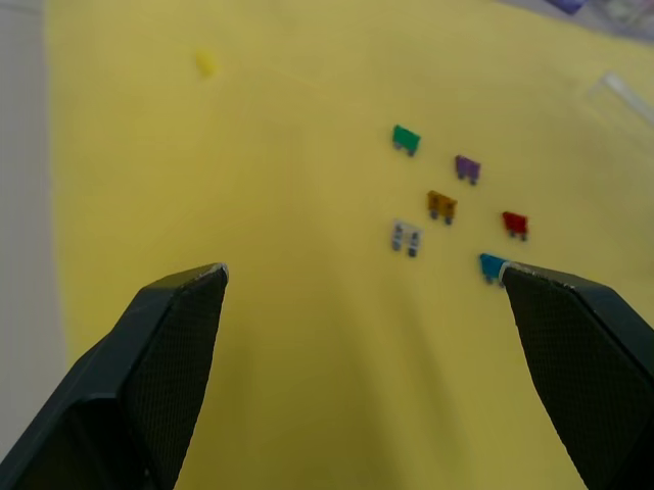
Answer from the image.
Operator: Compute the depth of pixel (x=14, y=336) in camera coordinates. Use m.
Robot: 0.135 m or so.
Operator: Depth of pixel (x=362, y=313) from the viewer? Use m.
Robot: Its depth is about 0.179 m.
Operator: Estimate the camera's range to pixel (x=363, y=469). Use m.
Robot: It's about 0.138 m away.
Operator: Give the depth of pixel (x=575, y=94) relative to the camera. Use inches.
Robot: Around 15.3 in.
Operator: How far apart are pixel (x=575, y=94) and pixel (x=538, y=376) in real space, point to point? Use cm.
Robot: Around 40.6 cm.
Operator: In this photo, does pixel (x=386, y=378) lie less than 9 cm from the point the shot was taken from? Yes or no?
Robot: No.
